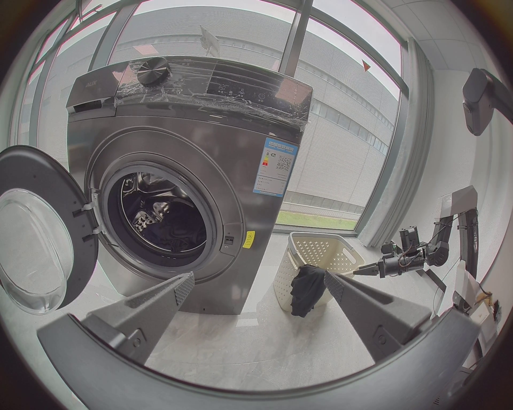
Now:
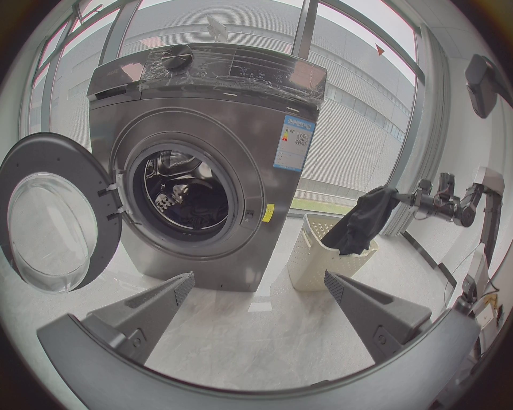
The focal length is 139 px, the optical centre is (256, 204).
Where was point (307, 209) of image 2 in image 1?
[292, 224]
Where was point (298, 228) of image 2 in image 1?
[283, 245]
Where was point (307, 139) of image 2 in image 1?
[289, 163]
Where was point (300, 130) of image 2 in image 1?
[282, 154]
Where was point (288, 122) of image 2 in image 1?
[269, 146]
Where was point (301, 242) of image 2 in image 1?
[286, 262]
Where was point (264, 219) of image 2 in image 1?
[244, 245]
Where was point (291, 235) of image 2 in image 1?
[277, 252]
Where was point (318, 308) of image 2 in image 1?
[306, 328]
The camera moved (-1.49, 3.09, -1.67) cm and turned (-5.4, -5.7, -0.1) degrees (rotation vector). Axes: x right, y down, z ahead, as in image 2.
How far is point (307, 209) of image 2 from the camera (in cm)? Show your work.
In image 1: (292, 224)
Lens distortion: small
Without the rotation = (292, 224) rotated by (5.4, 5.7, 0.1) degrees = (307, 211)
Parallax in y = 211 − 209 = 2 px, too small to triangulate
Estimated depth ≈ 132.0 cm
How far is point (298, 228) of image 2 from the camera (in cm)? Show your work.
In image 1: (283, 245)
Lens distortion: small
Without the rotation = (283, 245) rotated by (5.4, 5.7, 0.1) degrees = (297, 232)
Parallax in y = 232 − 228 = 4 px, too small to triangulate
Estimated depth ≈ 113.6 cm
